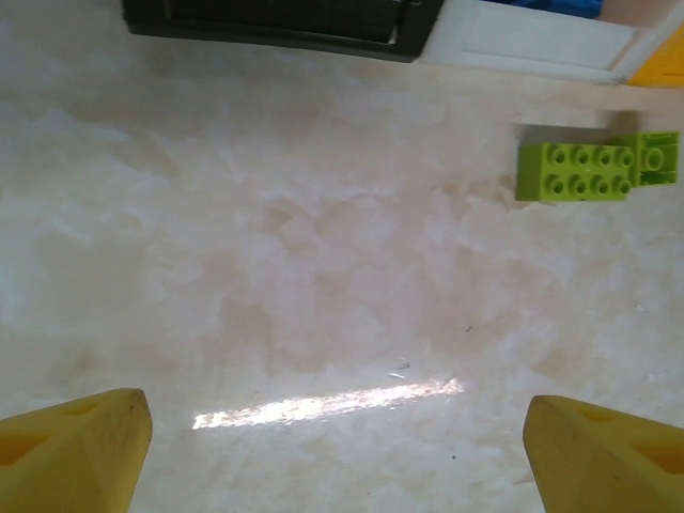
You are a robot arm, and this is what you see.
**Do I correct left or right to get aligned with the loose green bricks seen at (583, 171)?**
right

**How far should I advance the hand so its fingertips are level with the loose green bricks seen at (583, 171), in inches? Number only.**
6.4

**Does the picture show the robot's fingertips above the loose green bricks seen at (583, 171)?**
no

